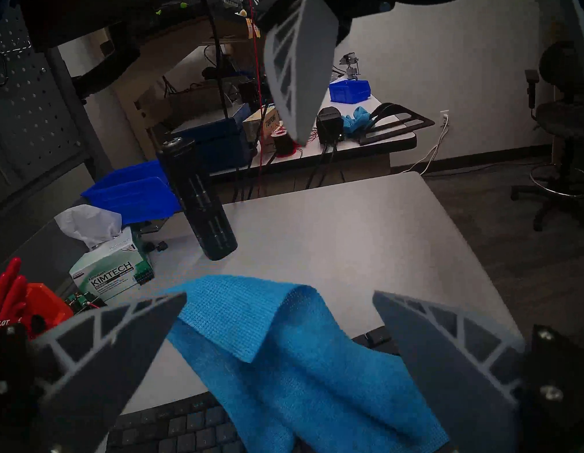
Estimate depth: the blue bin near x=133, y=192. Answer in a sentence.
It's 44.7 cm away.
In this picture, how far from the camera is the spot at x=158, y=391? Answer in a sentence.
I'd estimate 28.9 cm.
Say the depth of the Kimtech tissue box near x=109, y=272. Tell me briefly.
Looks like 43.6 cm.
